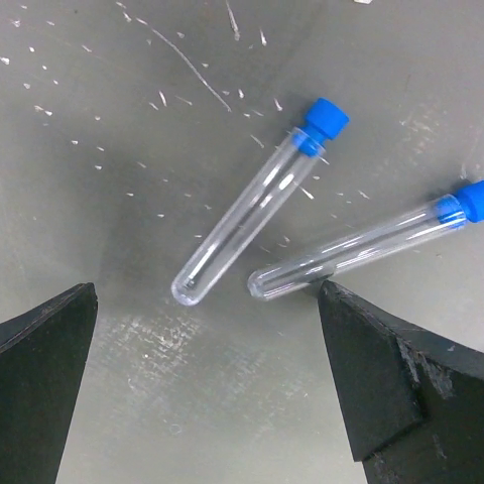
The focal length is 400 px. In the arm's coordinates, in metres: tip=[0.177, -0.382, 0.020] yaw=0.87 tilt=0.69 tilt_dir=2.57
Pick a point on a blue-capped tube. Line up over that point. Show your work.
Blue-capped tube: pixel (474, 204)
Where the gripper would land: (207, 287)
Error right in the picture ≈ 0.092 m
Error up in the picture ≈ 0.034 m
Picture right, in the arm's axes = (cos(yaw), sin(yaw)) = (cos(0.87), sin(0.87)) = (0.645, 0.764)
Picture up, in the arm's axes = (-sin(yaw), cos(yaw)) = (-0.764, 0.645)
Move = error right × picture right + error up × picture up = 0.092 × (0.645, 0.764) + 0.034 × (-0.764, 0.645) = (0.033, 0.092) m
New position = tip + move = (0.177, -0.382) + (0.033, 0.092) = (0.210, -0.290) m
Distance to move = √(0.033² + 0.092²) = 0.098 m
Lined up before the move (within 0.02 m)? 0.098 ≥ 0.02, so no
